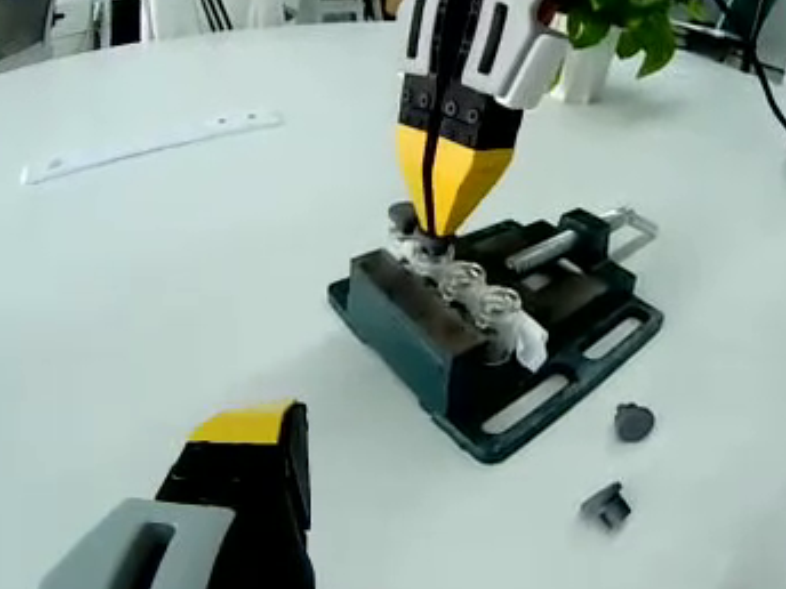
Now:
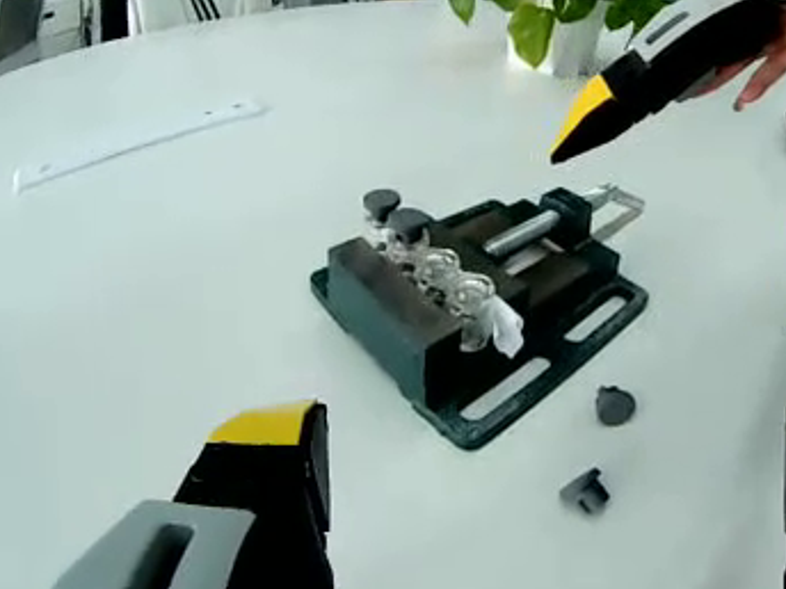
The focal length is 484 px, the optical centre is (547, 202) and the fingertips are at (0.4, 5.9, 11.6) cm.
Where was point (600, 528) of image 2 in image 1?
[619, 542]
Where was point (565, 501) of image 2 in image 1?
[586, 514]
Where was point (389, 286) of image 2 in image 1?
[413, 298]
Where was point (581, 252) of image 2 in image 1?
[599, 272]
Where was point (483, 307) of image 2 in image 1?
[508, 321]
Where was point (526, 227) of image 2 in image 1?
[546, 246]
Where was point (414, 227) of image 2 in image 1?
[439, 240]
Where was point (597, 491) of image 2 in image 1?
[619, 505]
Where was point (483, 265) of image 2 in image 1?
[507, 280]
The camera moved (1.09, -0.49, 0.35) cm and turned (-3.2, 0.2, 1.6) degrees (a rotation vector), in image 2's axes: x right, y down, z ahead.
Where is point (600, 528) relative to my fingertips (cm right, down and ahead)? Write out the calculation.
Match in image 1: (619, 542)
Lens distortion: too large to triangulate
Depth ~ 15.8 cm
Right of the camera ~ 2.1 cm
Down from the camera ~ 12.8 cm
From the fingertips = (right, down, depth) - fingertips = (2.1, 12.8, 15.8) - (0.4, 5.9, 11.6) = (1.7, 6.9, 4.2) cm
Between the fingers? no
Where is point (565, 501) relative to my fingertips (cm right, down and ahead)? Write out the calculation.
Match in image 1: (586, 514)
Lens distortion: too large to triangulate
Depth ~ 16.7 cm
Right of the camera ~ 0.7 cm
Down from the camera ~ 12.0 cm
From the fingertips = (right, down, depth) - fingertips = (0.7, 12.0, 16.7) - (0.4, 5.9, 11.6) = (0.3, 6.1, 5.1) cm
Between the fingers? no
